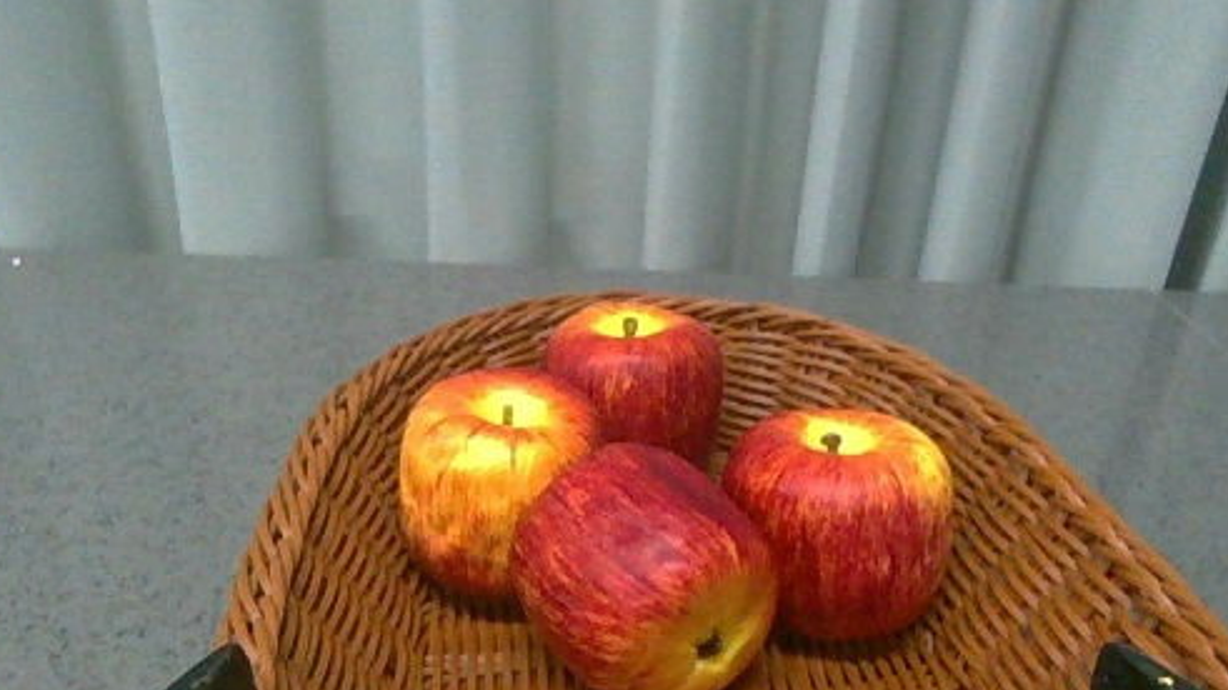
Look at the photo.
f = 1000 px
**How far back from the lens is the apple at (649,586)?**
Depth: 0.25 m.

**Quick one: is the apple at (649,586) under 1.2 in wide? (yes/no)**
No.

